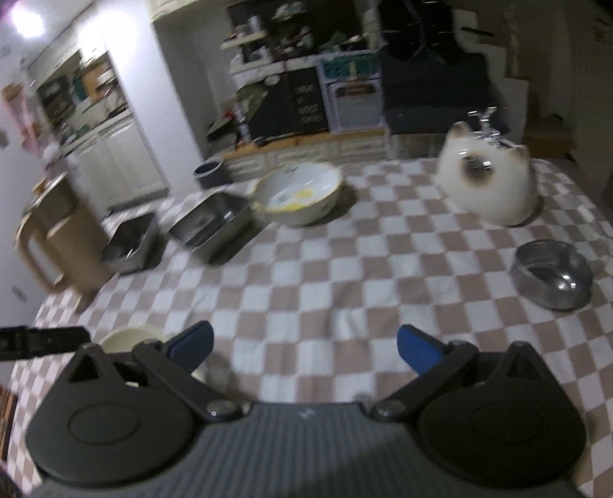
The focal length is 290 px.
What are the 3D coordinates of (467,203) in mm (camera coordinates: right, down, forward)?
(261, -95, 411)

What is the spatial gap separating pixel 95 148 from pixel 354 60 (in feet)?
7.838

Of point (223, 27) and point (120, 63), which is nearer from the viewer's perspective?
point (120, 63)

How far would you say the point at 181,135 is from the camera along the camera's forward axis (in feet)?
6.408

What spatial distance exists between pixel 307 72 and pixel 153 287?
1.840 m

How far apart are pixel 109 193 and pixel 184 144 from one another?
1.147 m

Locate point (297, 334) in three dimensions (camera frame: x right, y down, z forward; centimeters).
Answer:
(-1.4, 9.1, 35.3)

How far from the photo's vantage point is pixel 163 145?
2.010 m

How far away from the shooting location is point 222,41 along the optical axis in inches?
70.13

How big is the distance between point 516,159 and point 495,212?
9.5 centimetres

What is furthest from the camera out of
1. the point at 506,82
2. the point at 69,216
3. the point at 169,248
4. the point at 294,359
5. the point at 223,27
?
the point at 223,27

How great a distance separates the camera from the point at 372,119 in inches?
73.12

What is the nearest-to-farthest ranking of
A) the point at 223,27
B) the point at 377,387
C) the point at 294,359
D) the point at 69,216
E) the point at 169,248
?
the point at 377,387 < the point at 294,359 < the point at 69,216 < the point at 169,248 < the point at 223,27

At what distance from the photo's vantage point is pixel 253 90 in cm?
180.6

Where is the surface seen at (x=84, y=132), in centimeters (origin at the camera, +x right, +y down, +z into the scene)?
(-236.8, -137.2, 209.9)

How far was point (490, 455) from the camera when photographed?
0.127ft

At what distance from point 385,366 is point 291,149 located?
2010 mm

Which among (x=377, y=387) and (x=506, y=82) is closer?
(x=377, y=387)

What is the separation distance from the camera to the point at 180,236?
50.4cm

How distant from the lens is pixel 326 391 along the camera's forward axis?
0.947ft

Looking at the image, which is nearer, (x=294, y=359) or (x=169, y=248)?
(x=294, y=359)

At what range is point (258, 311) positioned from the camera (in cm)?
39.0

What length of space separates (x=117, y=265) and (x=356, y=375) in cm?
48.0
